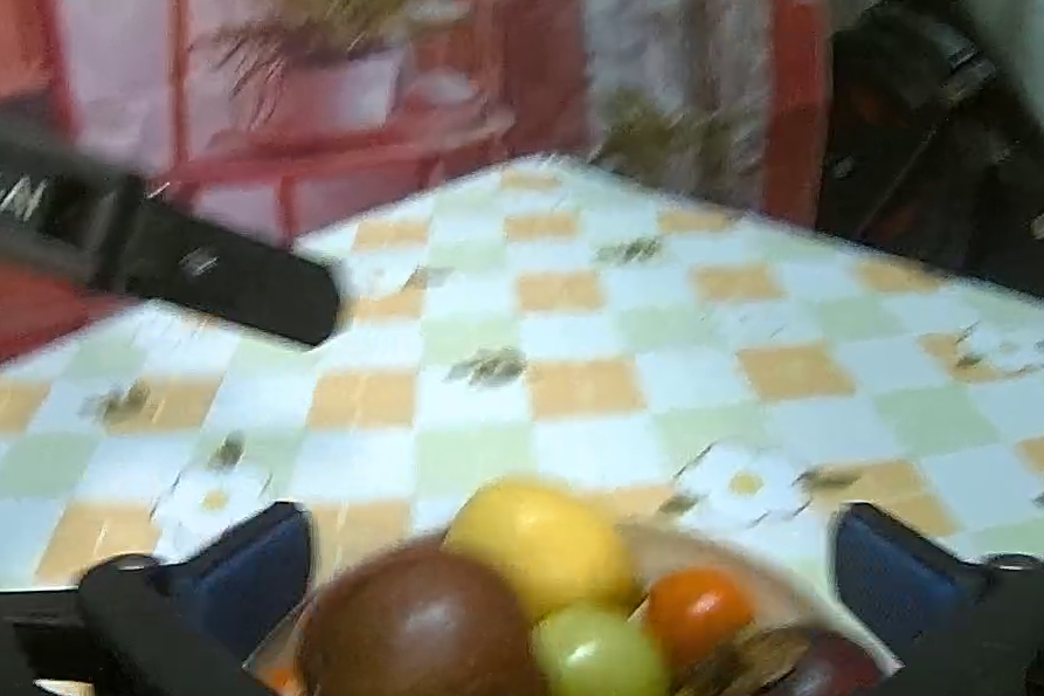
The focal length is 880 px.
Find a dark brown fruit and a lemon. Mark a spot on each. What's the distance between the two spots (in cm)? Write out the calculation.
Dark brown fruit: at (414, 648), depth ~ 15.1 cm
Lemon: at (545, 537), depth ~ 24.5 cm
Difference across the image ~ 2.2 cm
Depth difference = 24.5 - 15.1 = 9.4 cm
Distance = sqrt(difference across the image**2 + depth difference**2) = sqrt(2.2**2 + 9.4**2) = 9.7 cm
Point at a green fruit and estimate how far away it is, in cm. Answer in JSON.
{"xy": [609, 684], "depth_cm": 20.1}
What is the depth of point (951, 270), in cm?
118.3
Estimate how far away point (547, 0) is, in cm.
101.4
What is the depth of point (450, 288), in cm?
52.3
